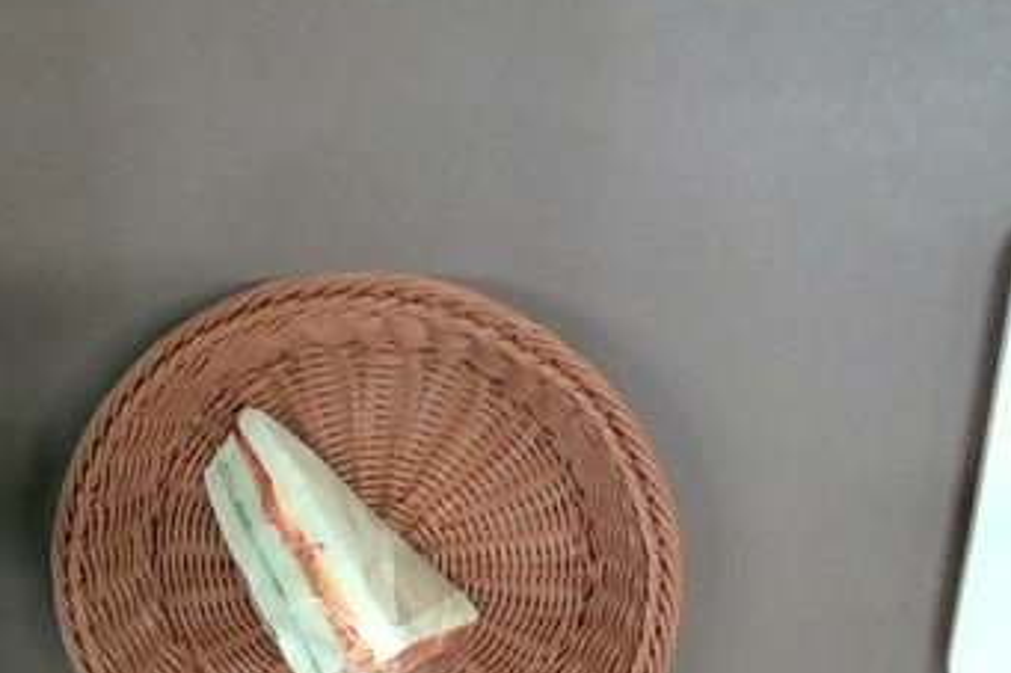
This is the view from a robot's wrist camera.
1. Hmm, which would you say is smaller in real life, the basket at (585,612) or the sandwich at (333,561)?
the sandwich
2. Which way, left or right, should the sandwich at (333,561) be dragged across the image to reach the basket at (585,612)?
right
